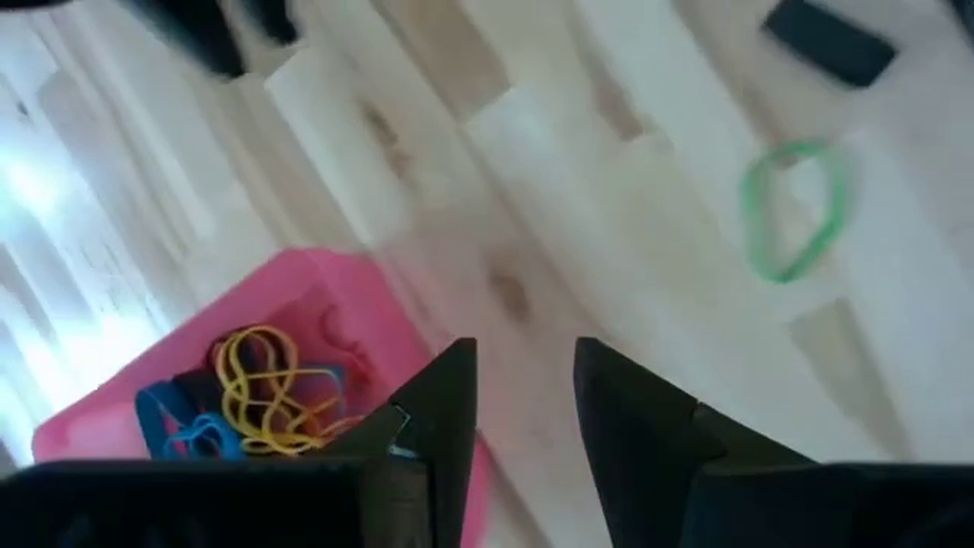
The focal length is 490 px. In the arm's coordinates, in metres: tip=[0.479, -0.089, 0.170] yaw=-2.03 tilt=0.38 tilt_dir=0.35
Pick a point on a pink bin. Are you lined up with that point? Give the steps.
Pink bin: at (315, 294)
Spot straight below the gripper: (595, 284)
Offset right in the picture ~ -0.178 m
Offset up in the picture ~ -0.010 m
Picture right, in the arm's axes = (cos(yaw), sin(yaw)) = (cos(-2.03), sin(-2.03)) = (-0.443, -0.896)
Picture up, in the arm's axes = (-sin(yaw), cos(yaw)) = (0.896, -0.443)
Move = offset right * picture right + offset up * picture up = -0.178 * (-0.443, -0.896) + (-0.010) * (0.896, -0.443) = (0.070, 0.164) m
Target = tip + move = (0.479, -0.089) + (0.070, 0.164) = (0.549, 0.075) m
Length of the move = sqrt(0.070**2 + 0.164**2) = 0.178 m
Lined up (within 0.02 m)? 0.178 >= 0.02, so no
